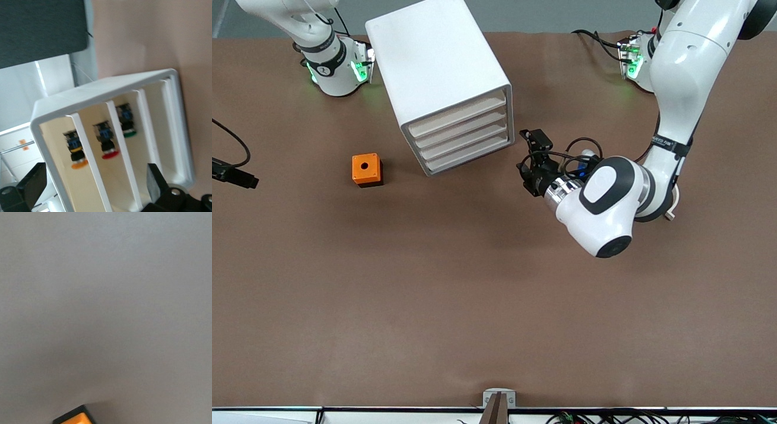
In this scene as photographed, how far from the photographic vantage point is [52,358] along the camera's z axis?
0.522 meters

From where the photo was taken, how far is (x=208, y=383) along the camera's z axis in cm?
53.6

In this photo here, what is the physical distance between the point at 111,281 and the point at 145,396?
0.220m

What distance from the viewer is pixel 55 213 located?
47.6 centimetres

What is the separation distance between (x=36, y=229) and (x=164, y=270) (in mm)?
216

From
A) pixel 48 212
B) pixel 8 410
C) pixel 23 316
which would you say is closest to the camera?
pixel 48 212

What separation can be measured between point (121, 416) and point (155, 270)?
0.905 feet

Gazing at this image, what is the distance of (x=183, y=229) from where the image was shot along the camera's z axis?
0.483 meters

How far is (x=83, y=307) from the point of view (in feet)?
1.657

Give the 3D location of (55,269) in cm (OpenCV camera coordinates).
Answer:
(-8.2, -7.8, 49.2)

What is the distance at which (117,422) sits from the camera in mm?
549

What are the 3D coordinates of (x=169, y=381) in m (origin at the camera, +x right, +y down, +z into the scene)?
(0.118, 0.118, 0.535)

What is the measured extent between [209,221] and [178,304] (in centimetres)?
13.7

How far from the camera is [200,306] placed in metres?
0.508

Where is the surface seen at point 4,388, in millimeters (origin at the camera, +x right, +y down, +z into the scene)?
(-188, 131, 532)

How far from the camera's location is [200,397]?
0.542 metres

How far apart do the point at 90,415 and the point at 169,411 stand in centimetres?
15.1

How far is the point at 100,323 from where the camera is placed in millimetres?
511

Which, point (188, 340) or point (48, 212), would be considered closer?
point (48, 212)

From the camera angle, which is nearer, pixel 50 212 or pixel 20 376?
pixel 50 212

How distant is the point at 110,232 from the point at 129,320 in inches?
5.76

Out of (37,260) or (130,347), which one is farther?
(130,347)

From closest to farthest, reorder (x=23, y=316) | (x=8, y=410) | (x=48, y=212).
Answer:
1. (x=48, y=212)
2. (x=23, y=316)
3. (x=8, y=410)
